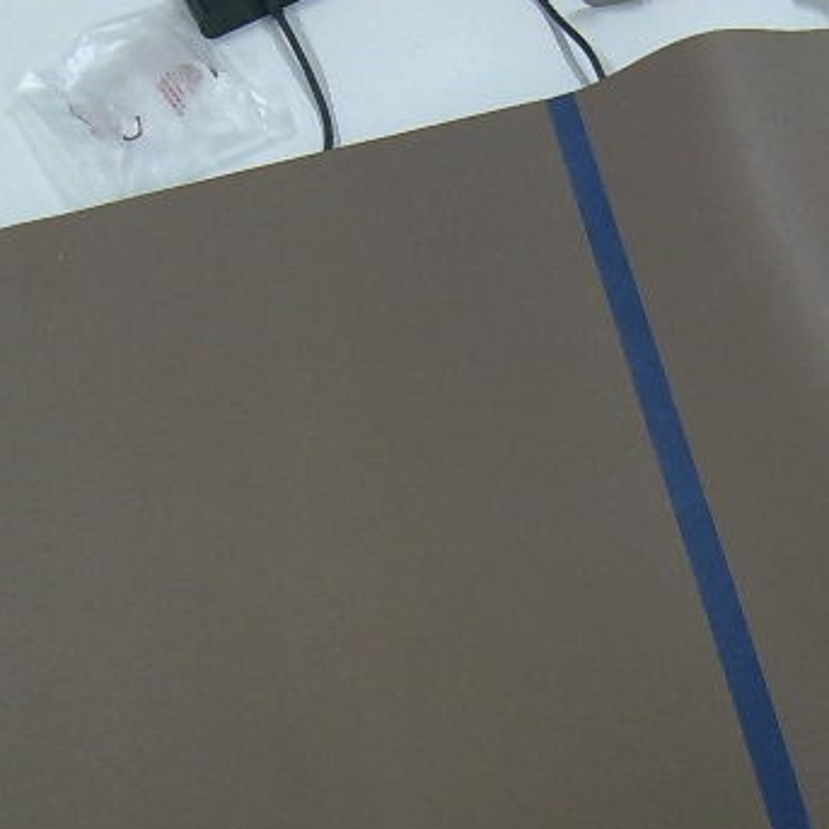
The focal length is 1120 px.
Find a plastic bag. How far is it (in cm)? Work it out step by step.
Location: (138, 114)
Edges: (42, 166), (220, 65)
Size in pixels = √((220 - 42)² + (166 - 65)²) = 205 px
True size ≈ 9.8 cm
Depth = focal length · true size / size in pixels = 1120 · 9.8 / 205 = 53.5 cm
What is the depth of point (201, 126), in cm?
53.5
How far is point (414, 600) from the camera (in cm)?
33.0
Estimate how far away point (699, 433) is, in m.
0.341
